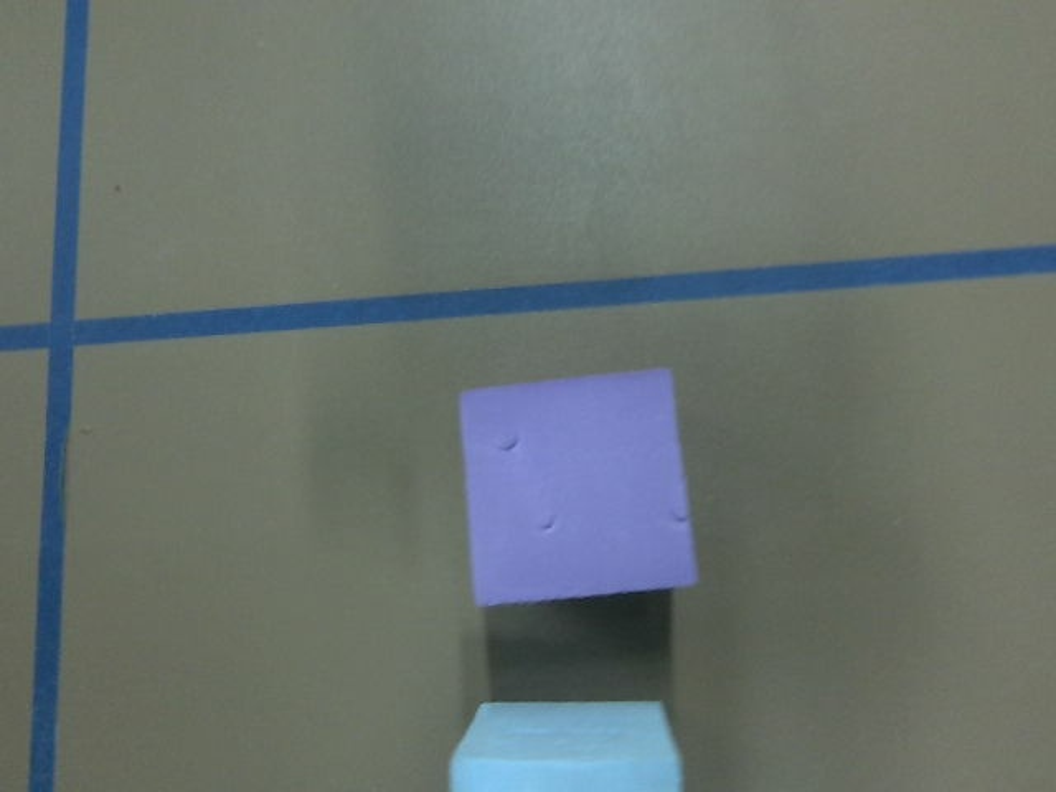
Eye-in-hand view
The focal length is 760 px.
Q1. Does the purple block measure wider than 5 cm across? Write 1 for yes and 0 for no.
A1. 1

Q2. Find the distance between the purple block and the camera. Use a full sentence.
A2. Measured from the camera, the purple block is 21.5 cm away.

